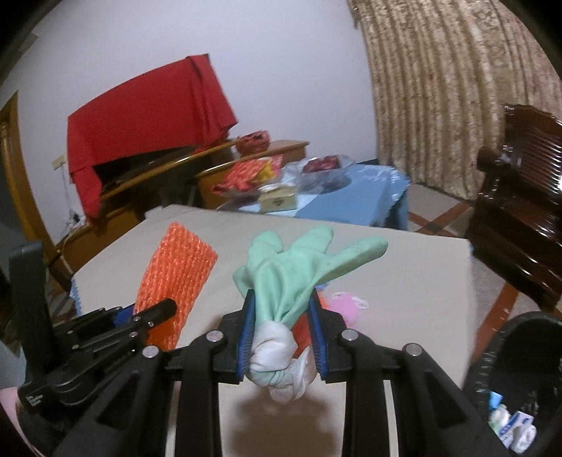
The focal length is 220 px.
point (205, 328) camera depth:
33.9 cm.
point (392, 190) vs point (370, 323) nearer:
Point (370, 323).
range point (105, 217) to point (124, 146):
47.7 cm.
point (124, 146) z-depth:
102.3 cm.
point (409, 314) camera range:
28.0 cm.
